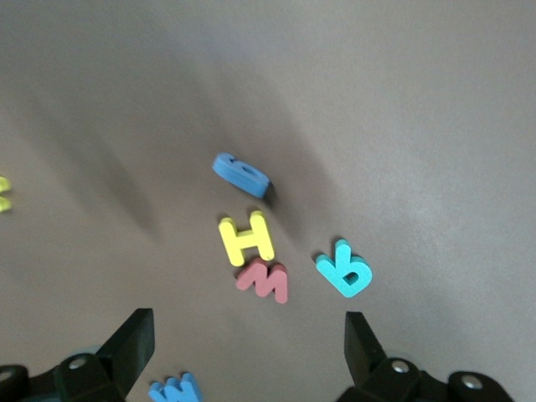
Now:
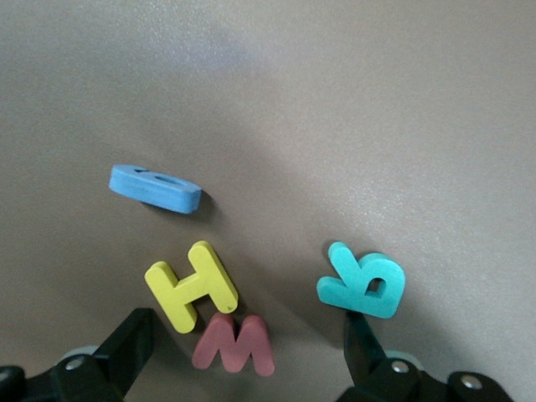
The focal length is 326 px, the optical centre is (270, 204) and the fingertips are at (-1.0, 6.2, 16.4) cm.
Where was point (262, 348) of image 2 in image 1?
[282, 286]
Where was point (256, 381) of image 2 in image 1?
[273, 305]
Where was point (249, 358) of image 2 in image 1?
[273, 291]
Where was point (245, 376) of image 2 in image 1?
[268, 301]
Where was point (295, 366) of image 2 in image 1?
[300, 301]
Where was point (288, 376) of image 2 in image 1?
[295, 306]
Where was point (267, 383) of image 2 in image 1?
[279, 308]
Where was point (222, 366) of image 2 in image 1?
[254, 291]
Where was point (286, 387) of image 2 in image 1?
[291, 313]
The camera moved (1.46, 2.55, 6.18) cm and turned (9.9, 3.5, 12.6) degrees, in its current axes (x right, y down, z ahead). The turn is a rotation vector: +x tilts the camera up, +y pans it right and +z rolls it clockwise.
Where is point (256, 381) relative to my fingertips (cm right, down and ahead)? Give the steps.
Match in image 1: (273, 305)
Lens distortion: small
Corrected for the turn = (273, 305) rotated by (-9.9, -3.5, -12.6) degrees = (283, 369)
Shift in x = 283 - 256 = 27 px
Pixels from centre = 283 - 270 = 13 px
Depth = (focal length · move right - pixels from centre · move ahead) / shift = (326 · 1.46 - 13 · 6.18) / 27 = (475.96 - 80.34) / 27 = 395.62 / 27 = 14.7 cm
Right of the camera = (x - centre x) · depth / focal length = (256 - 270) · 14.7 / 326 = -0.6 cm
Down from the camera = (y - centre y) · depth / focal length = (381 - 204) · 14.7 / 326 = 8.0 cm
From the fingertips = (right, down, depth) - fingertips = (-0.6, 8.0, 14.7) - (-1.0, 6.2, 16.4) = (0.4, 1.8, -1.7) cm
Between the fingers? maybe
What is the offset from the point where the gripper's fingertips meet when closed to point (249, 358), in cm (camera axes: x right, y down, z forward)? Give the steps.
Match in image 1: (273, 291)
Lens distortion: small
Corrected for the turn = (273, 291) rotated by (-9.9, -3.5, -12.6) degrees = (279, 354)
Shift in x = 279 - 249 = 30 px
Pixels from centre = 279 - 270 = 9 px
Depth = (focal length · move right - pixels from centre · move ahead) / shift = (326 · 1.46 - 9 · 6.18) / 30 = (475.96 - 55.62) / 30 = 420.34 / 30 = 14.0 cm
Right of the camera = (x - centre x) · depth / focal length = (249 - 270) · 14.0 / 326 = -0.9 cm
Down from the camera = (y - centre y) · depth / focal length = (358 - 204) · 14.0 / 326 = 6.6 cm
From the fingertips = (right, down, depth) - fingertips = (-0.9, 6.6, 14.0) - (-1.0, 6.2, 16.4) = (0.1, 0.4, -2.4) cm
Between the fingers? yes
